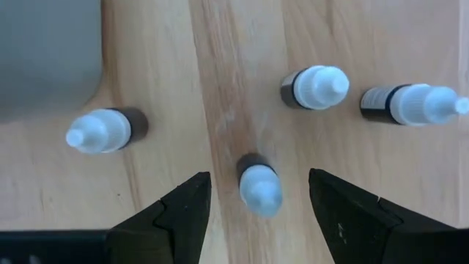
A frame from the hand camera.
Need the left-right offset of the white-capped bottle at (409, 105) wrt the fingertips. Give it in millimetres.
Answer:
61 millimeters right
